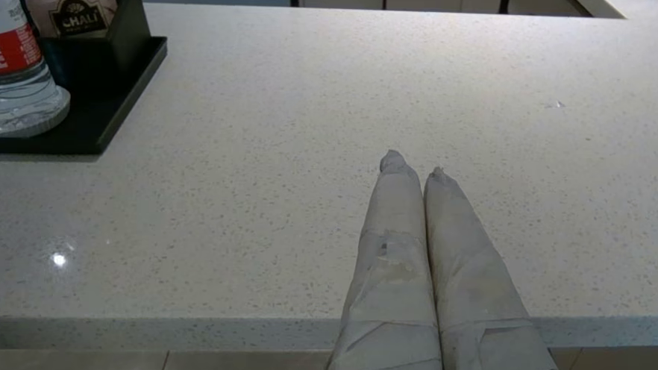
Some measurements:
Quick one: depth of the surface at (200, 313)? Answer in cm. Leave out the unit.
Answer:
33.1
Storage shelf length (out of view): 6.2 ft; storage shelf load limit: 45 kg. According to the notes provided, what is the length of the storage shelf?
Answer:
6.2 ft
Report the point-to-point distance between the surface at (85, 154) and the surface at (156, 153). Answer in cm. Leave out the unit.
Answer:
6.3
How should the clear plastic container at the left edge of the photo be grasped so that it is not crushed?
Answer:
Gently, around its sides
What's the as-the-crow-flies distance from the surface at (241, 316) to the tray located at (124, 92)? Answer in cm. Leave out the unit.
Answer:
34.6
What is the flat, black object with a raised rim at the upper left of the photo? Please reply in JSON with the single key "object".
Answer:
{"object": "tray"}
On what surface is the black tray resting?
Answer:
The black tray is resting on the pale speckled countertop.
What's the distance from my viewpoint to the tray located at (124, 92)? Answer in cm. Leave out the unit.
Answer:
56.4
